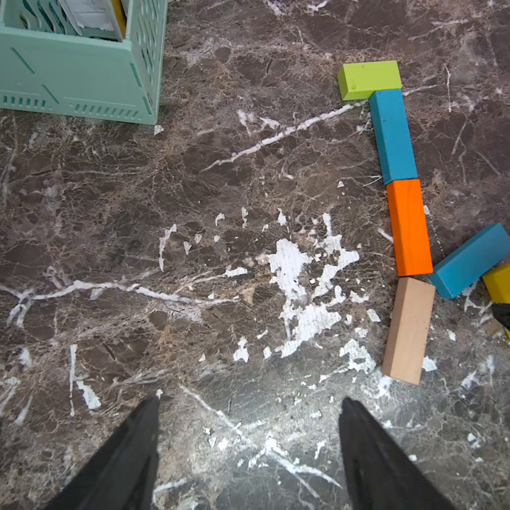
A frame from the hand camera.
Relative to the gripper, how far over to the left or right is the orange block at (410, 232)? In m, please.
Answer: Looks like 0.157 m right.
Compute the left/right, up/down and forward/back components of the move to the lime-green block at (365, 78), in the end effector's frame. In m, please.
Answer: The gripper should go 0.119 m right, 0.106 m up and 0.274 m forward.
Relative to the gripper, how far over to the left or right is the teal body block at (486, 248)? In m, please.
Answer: Looks like 0.236 m right.
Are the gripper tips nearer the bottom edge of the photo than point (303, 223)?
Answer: Yes.
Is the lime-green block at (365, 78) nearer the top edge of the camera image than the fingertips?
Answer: Yes.
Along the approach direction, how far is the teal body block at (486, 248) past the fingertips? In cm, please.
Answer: Around 19.3 cm to go.
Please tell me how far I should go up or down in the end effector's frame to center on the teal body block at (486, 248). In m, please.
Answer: The up/down move of the end effector in its own frame that lines it up with the teal body block at (486, 248) is 0.035 m down.
